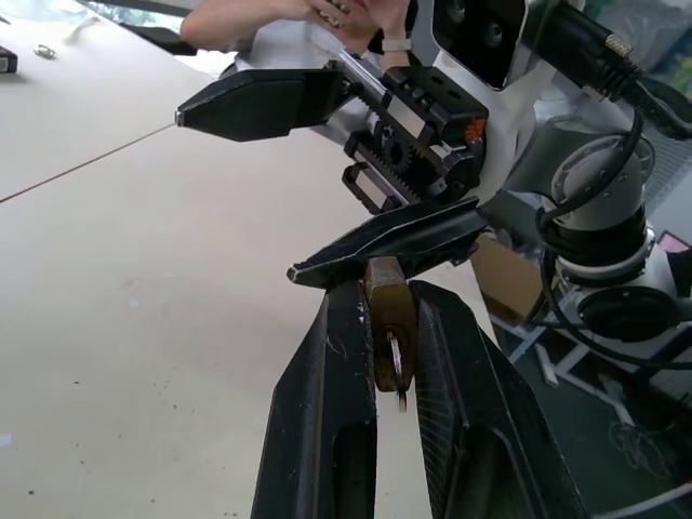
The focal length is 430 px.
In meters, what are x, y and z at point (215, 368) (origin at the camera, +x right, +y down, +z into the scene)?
(-0.070, 0.057, 0.229)

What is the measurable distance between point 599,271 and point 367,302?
0.24 meters

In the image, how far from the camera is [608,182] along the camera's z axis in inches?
8.62

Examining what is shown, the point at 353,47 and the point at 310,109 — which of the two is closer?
the point at 310,109

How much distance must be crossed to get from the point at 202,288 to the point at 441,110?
0.19 m

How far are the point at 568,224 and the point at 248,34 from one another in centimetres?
82.3

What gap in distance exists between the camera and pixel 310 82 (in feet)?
0.55

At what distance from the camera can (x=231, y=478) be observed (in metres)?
0.19

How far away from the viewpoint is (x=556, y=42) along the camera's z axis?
135 mm

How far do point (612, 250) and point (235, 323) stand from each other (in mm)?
236

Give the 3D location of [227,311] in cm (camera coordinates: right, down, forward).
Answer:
(-7.4, 3.1, 26.7)

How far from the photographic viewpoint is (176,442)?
0.618ft

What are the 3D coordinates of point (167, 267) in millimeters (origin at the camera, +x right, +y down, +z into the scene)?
(-116, 3, 276)

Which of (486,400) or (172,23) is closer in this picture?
(486,400)

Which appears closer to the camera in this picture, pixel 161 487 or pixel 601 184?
pixel 161 487

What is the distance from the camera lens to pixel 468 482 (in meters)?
0.06

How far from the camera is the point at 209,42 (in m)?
0.87

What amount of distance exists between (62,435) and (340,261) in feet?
0.48

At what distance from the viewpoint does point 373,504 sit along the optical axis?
61mm

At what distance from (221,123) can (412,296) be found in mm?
103

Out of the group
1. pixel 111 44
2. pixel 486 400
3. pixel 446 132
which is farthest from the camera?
pixel 111 44

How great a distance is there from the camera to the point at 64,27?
0.53 m

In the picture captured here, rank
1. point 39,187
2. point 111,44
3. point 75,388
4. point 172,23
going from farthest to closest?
point 172,23
point 111,44
point 39,187
point 75,388
